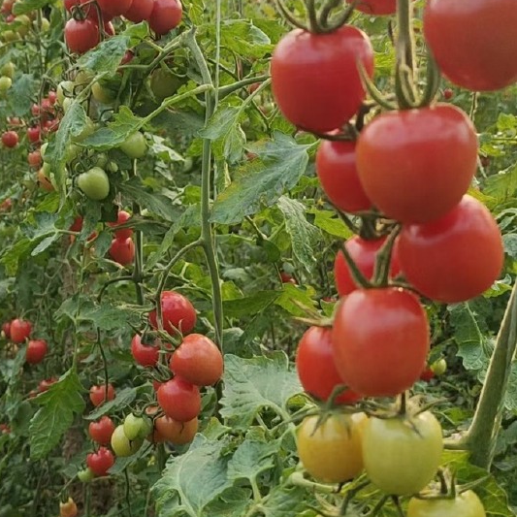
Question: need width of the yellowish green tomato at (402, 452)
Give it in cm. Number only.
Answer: 2.7

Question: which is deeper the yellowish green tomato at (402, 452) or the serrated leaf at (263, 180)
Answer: serrated leaf

